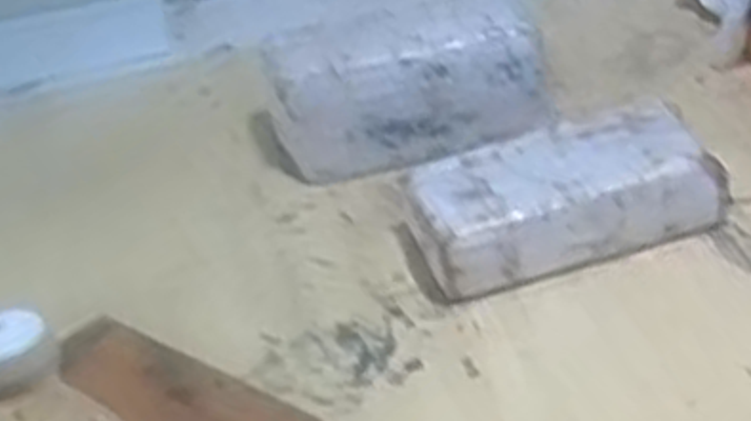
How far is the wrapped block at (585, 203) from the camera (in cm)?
89.2
